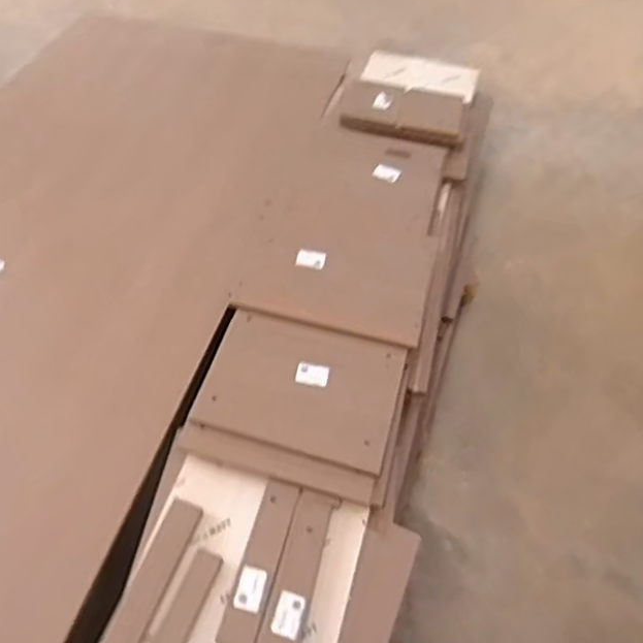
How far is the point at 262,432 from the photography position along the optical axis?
3.735 ft

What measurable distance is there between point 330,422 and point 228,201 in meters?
0.812

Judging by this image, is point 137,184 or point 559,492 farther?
point 137,184

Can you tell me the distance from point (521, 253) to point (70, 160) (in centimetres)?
126.1

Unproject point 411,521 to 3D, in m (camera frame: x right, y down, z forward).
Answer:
(0.195, 0.435, 1.419)

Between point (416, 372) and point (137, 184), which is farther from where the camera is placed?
point (137, 184)

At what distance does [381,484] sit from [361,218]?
0.613m

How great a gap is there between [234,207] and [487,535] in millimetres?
1031

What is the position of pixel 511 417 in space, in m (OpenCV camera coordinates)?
(0.460, 0.231, 1.575)

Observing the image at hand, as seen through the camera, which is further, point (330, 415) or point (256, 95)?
point (256, 95)

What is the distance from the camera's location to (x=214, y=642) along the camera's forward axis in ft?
3.199

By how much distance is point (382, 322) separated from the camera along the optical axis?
4.183 ft

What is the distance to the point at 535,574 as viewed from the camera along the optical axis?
1411 mm

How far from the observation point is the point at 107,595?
102.3cm

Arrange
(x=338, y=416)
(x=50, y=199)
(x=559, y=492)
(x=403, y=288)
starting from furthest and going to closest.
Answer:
(x=50, y=199) → (x=559, y=492) → (x=403, y=288) → (x=338, y=416)

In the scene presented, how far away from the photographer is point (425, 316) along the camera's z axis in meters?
1.304

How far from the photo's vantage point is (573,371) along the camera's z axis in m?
1.643

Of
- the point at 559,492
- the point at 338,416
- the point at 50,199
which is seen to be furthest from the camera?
the point at 50,199

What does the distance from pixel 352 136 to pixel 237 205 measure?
0.379 meters

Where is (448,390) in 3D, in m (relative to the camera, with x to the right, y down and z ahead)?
(0.310, 0.167, 1.575)

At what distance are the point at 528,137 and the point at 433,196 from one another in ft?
2.519

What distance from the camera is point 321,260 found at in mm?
1339

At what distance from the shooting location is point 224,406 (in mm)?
1153
